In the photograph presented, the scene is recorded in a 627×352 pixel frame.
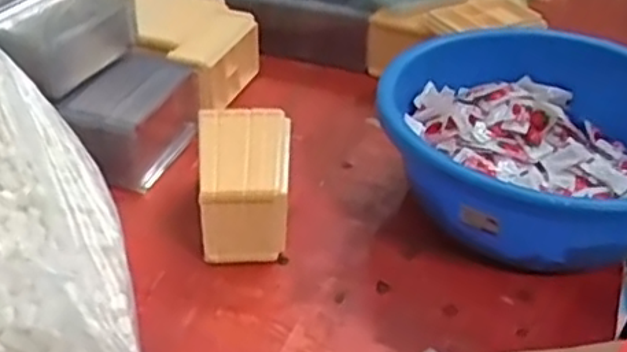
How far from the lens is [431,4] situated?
93.0cm

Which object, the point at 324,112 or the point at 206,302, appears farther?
the point at 324,112

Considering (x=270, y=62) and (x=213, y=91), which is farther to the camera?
(x=270, y=62)

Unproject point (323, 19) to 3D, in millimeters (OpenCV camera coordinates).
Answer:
(12, -198, 982)

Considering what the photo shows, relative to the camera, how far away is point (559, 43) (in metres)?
0.825

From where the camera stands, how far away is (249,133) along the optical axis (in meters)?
0.732

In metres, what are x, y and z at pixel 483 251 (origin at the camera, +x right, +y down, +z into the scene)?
(0.154, 0.068, 0.694)

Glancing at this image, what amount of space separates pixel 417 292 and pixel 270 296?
128 mm

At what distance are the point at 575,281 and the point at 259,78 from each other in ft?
1.547

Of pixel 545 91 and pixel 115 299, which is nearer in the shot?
pixel 115 299

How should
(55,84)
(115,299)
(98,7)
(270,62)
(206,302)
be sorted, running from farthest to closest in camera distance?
1. (270,62)
2. (98,7)
3. (55,84)
4. (206,302)
5. (115,299)

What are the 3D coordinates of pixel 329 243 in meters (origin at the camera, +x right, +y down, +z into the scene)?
(0.016, 0.064, 0.734)

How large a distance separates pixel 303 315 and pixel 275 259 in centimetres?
7.0

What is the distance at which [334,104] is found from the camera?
92.2 cm

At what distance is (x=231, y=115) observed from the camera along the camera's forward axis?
2.471 ft

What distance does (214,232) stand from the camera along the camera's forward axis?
682mm

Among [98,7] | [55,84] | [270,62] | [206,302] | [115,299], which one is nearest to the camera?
[115,299]

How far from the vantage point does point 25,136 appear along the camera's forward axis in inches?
23.56

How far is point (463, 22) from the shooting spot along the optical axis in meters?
0.911

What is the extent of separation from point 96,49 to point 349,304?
411mm

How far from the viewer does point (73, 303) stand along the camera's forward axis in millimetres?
505

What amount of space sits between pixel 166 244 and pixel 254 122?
0.142 meters

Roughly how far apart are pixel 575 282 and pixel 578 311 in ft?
0.095
